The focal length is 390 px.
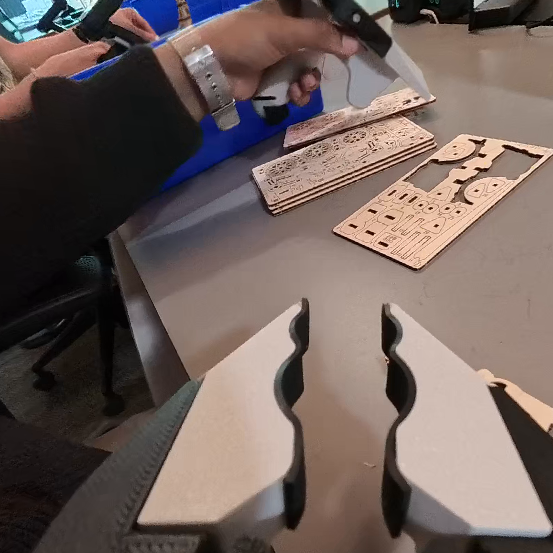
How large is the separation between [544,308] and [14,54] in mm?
1115

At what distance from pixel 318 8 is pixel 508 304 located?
0.933 feet

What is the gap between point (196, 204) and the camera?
1.451 ft

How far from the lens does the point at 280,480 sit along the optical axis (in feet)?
0.215

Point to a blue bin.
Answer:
[235, 129]

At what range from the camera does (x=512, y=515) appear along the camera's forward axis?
52mm

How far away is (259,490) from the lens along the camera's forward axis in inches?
2.53

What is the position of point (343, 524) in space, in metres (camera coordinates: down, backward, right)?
(0.105, -0.146, 0.028)

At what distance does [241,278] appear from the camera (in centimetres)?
31.2

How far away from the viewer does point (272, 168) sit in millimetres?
421

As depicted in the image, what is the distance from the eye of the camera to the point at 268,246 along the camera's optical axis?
33.2cm

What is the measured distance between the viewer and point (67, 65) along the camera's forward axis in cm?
74.2

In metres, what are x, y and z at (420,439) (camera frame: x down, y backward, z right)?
(0.033, -0.070, 0.029)

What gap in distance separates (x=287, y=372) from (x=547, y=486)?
6.2 cm
